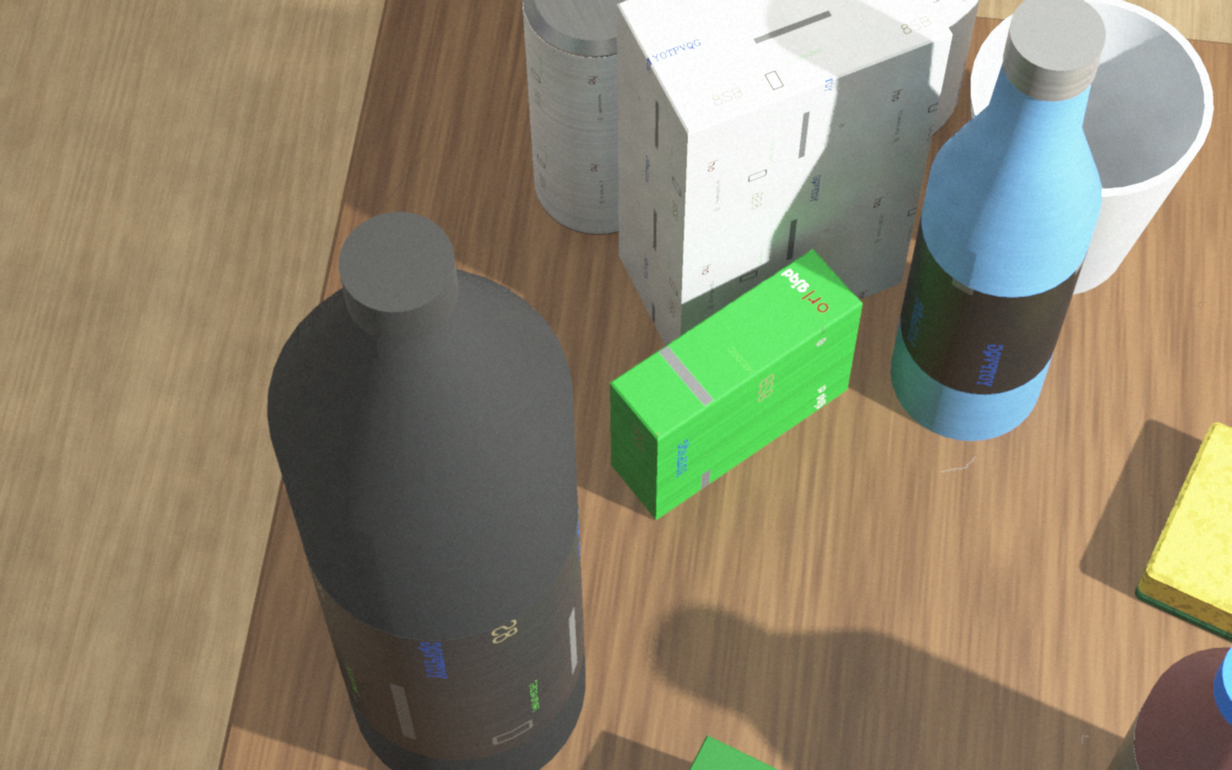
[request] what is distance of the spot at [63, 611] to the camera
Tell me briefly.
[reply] 68.7 in or so.
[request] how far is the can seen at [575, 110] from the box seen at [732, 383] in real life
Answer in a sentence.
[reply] It's about 4.8 in.
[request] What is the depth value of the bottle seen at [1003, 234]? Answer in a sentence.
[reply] The bottle seen at [1003, 234] sits about 32.0 in away.
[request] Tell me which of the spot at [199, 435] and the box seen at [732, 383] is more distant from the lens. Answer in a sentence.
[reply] The spot at [199, 435] is the farther one.
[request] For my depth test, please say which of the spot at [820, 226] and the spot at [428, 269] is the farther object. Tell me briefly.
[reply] Probably the spot at [820, 226].
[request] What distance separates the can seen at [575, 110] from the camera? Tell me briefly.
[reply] Looks like 35.5 in.
